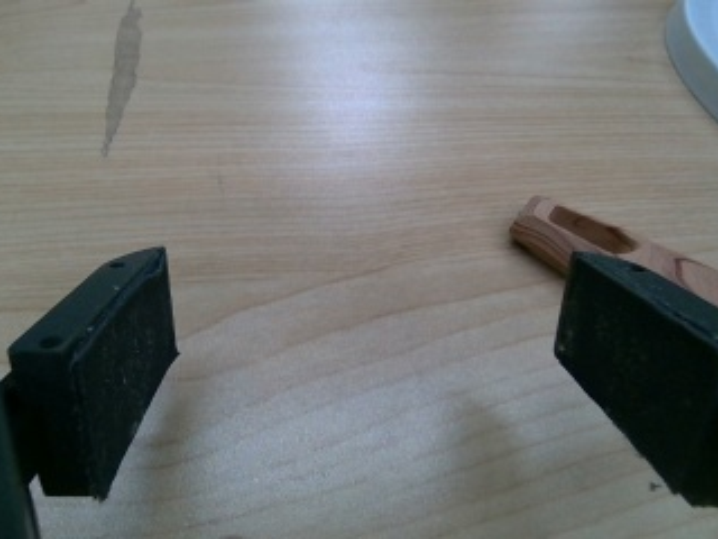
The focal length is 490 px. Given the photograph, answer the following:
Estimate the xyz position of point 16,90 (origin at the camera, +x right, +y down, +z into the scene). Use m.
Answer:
(-0.118, -0.062, 0.157)

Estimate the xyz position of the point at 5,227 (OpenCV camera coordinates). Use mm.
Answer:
(-98, -11, 126)

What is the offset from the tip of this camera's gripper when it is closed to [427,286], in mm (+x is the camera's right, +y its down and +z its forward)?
(18, 3, 22)

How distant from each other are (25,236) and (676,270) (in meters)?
0.170

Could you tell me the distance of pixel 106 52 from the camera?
0.174 metres

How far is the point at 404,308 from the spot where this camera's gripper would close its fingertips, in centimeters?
2.2

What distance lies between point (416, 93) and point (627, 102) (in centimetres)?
8.3

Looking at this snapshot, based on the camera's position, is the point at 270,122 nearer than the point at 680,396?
No

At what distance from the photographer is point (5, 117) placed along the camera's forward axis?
0.149 meters

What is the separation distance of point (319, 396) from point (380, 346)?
0.020 metres

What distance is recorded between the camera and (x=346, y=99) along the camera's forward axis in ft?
0.576

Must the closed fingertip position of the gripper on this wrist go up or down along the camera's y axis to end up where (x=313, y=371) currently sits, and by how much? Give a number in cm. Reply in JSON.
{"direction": "down", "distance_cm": 2.2}

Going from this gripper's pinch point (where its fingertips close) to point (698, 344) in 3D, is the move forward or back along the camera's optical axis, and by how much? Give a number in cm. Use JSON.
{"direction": "back", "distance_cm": 4.3}

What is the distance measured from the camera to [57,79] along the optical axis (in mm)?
163

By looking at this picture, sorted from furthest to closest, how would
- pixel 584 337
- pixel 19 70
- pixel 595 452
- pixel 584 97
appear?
pixel 584 97 > pixel 19 70 > pixel 595 452 > pixel 584 337

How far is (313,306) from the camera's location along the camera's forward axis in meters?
0.125

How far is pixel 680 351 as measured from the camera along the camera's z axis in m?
0.071

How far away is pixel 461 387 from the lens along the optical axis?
4.66 inches

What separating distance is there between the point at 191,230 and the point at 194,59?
8.3 centimetres

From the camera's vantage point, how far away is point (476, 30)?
215 mm

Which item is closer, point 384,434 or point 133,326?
point 133,326

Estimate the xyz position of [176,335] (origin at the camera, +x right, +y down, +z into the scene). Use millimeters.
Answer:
(-45, 16, 115)

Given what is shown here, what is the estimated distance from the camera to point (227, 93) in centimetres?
17.0

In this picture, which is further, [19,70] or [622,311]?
[19,70]

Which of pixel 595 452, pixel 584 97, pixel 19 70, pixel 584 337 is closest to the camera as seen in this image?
pixel 584 337

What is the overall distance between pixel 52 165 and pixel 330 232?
0.288ft

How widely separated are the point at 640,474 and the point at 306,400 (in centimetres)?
7.6
